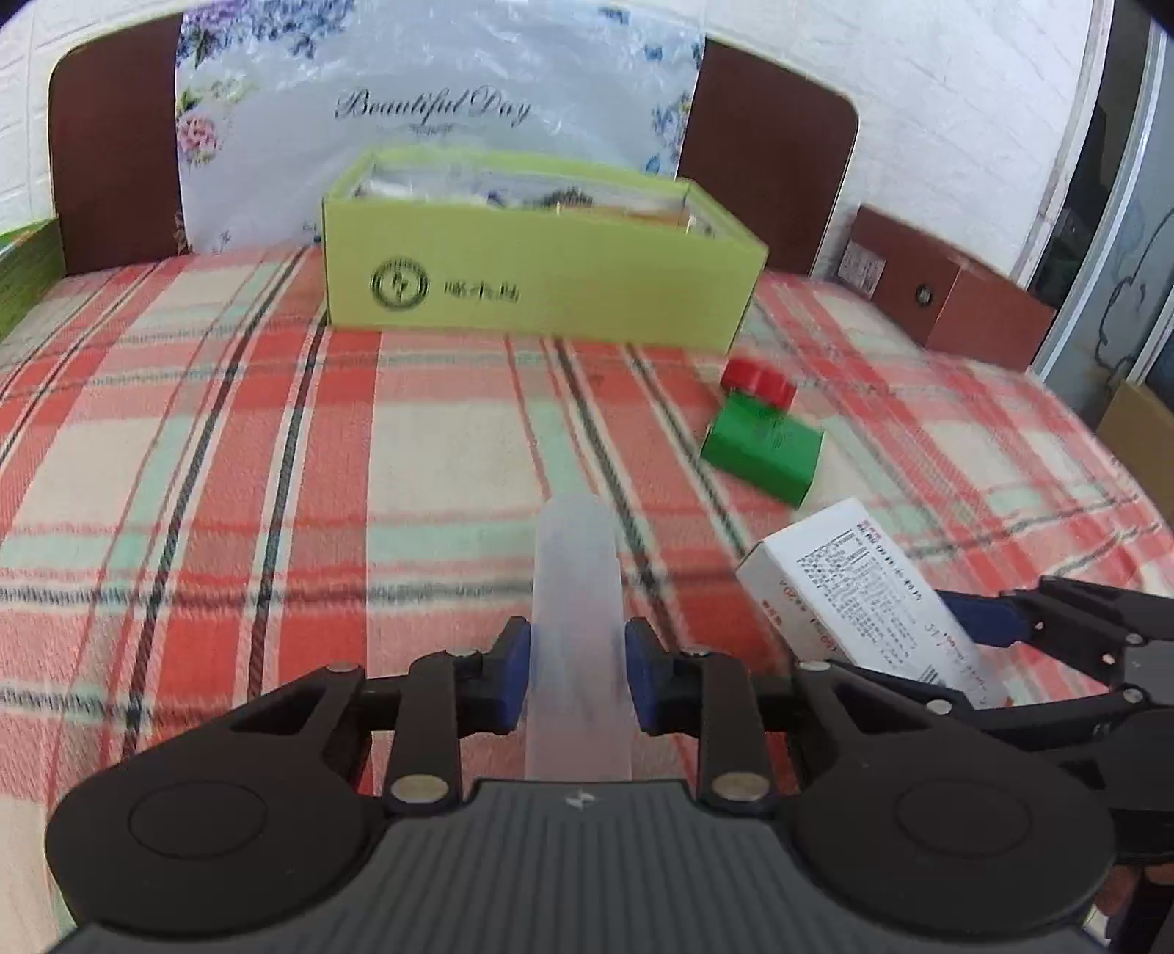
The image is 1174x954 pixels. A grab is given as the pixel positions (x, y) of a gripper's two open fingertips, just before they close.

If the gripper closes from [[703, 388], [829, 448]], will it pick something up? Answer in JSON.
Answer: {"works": true}

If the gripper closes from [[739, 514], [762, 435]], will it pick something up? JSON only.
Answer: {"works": false, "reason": "finger_hits_object"}

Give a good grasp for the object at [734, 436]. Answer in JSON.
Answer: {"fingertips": [[703, 409], [828, 473]]}

